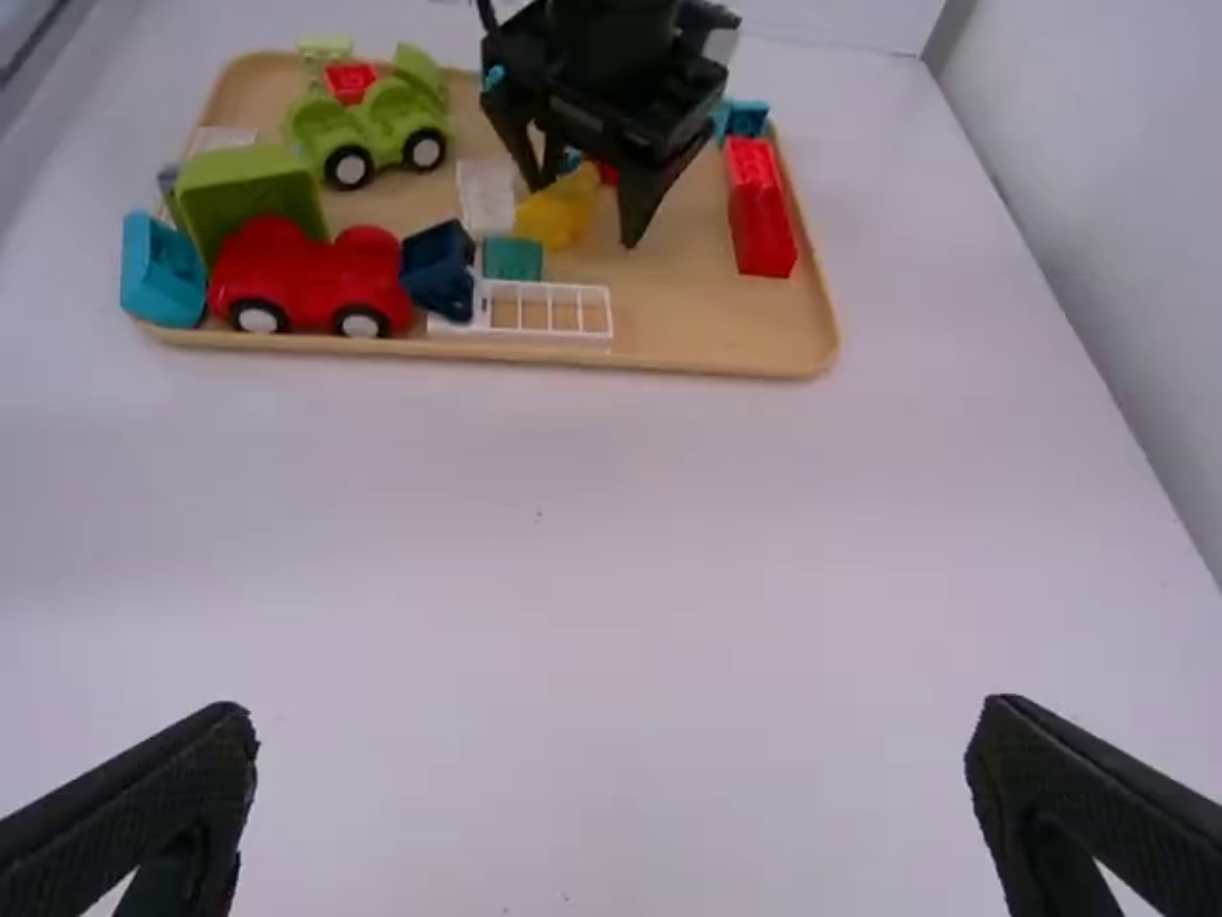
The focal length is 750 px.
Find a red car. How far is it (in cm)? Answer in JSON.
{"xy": [277, 281], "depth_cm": 35.6}
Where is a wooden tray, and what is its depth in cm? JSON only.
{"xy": [690, 316], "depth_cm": 43.2}
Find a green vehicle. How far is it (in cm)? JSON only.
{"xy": [396, 125], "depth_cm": 45.3}
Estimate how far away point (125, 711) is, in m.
0.274
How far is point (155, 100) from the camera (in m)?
0.479
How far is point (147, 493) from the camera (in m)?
0.324
